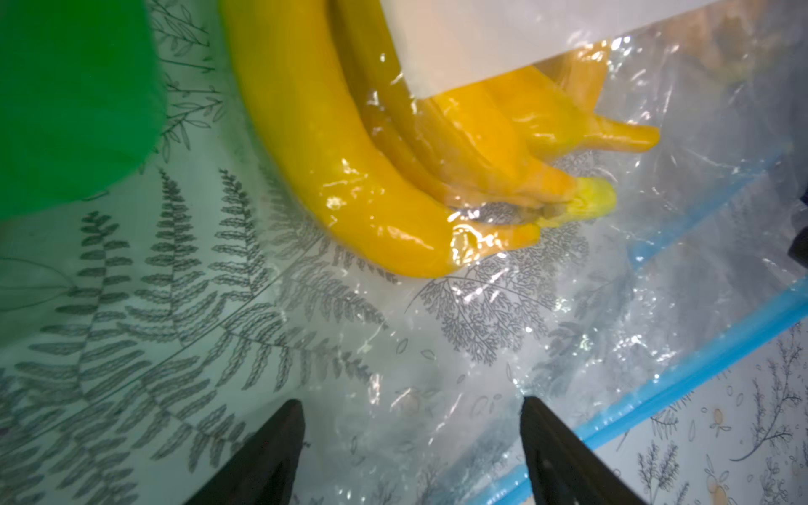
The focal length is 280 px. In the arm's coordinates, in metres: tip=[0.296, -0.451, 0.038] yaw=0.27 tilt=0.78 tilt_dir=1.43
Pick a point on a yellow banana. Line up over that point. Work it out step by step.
Yellow banana: at (380, 216)
Going straight down, the gripper lands at: (391, 398)
Error right in the picture ≈ -0.015 m
Error up in the picture ≈ 0.058 m
Picture right, in the arm's axes = (cos(yaw), sin(yaw)) = (cos(0.27), sin(0.27)) = (0.964, 0.267)
Picture up, in the arm's axes = (-sin(yaw), cos(yaw)) = (-0.267, 0.964)
Move = error right × picture right + error up × picture up = -0.015 × (0.964, 0.267) + 0.058 × (-0.267, 0.964) = (-0.030, 0.052) m
Target = tip + move = (0.296, -0.451) + (-0.030, 0.052) = (0.266, -0.399) m
Length of the move = √((-0.030)² + 0.052²) = 0.060 m
Lined up before the move (within 0.02 m)? 0.060 ≥ 0.02, so no
